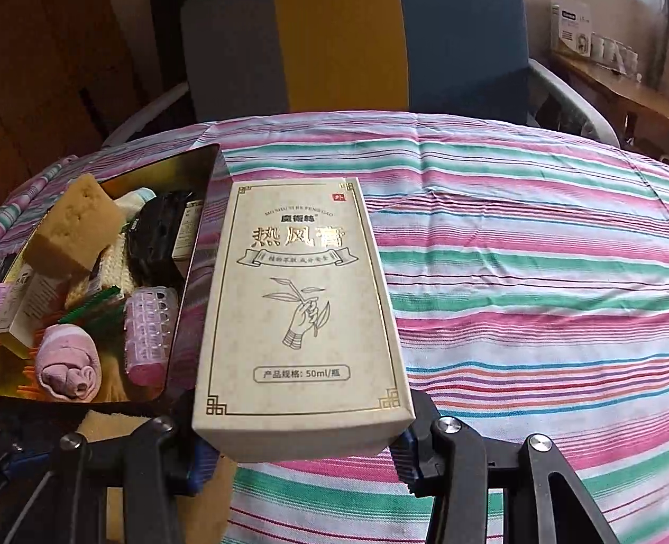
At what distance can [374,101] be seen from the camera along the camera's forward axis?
0.863 meters

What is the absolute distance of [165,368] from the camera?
0.540 feet

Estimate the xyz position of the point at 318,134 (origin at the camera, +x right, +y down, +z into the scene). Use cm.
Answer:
(-1.9, -17.9, 39.9)

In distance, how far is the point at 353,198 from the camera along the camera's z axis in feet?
0.380

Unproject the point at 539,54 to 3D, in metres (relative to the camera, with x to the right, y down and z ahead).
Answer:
(0.770, -0.784, 0.811)

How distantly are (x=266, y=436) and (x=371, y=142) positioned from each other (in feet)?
1.191

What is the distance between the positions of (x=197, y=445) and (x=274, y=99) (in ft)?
3.443

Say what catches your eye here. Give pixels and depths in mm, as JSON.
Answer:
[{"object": "cream printed carton", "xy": [305, 296], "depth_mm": 87}, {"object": "desk", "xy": [543, 274], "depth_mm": 220}]

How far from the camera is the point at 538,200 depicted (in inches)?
10.91

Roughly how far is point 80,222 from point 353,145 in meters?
0.302

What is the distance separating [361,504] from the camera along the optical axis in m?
0.134

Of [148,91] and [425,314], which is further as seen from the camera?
[148,91]

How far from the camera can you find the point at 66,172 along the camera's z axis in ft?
1.809

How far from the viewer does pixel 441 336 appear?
0.648 ft

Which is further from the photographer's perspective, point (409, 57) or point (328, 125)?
point (409, 57)

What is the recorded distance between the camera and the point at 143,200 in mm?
280

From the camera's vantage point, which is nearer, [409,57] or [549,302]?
[549,302]

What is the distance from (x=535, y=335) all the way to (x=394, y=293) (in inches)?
4.17
